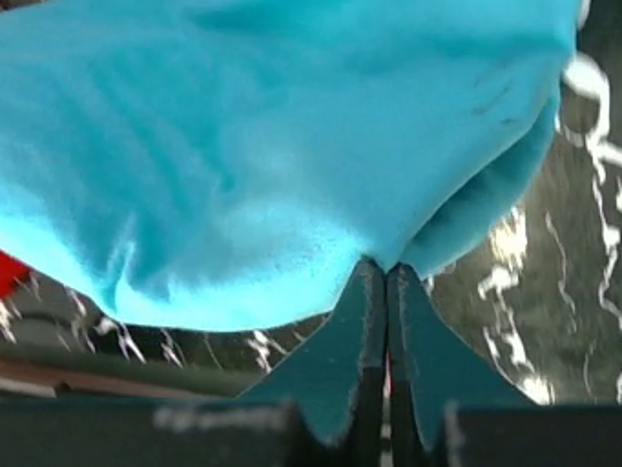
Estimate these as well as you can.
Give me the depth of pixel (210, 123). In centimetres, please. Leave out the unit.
23.2
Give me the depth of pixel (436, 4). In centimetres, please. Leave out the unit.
26.5
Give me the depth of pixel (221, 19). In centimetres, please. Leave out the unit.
29.7
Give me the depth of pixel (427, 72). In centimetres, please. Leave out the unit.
25.6
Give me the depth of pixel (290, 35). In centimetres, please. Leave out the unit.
28.9
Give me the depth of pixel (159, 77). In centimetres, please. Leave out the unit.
25.6
